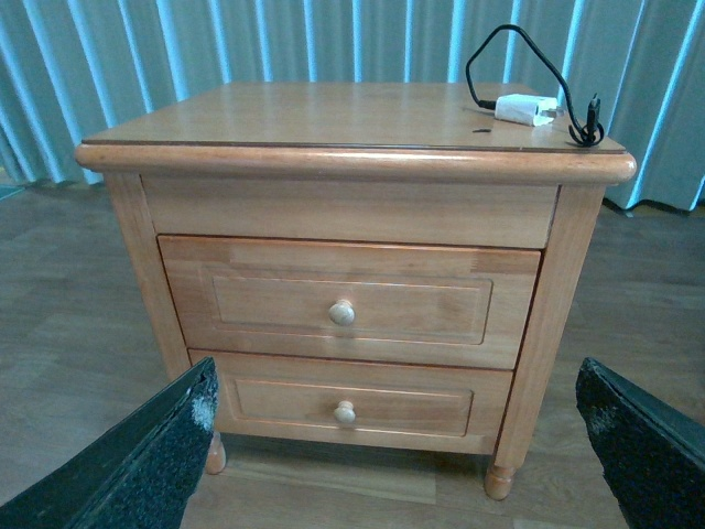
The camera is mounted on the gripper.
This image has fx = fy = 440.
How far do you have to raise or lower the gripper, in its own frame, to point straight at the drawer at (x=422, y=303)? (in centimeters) The TCP, moving up or down in the tool frame to center on the drawer at (x=422, y=303), needs to go 18.0 centimeters down.
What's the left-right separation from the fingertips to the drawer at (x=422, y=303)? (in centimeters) 6.0 centimeters to the right to line up with the drawer at (x=422, y=303).
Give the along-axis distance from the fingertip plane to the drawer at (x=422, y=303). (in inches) Approximately 11.4 inches.
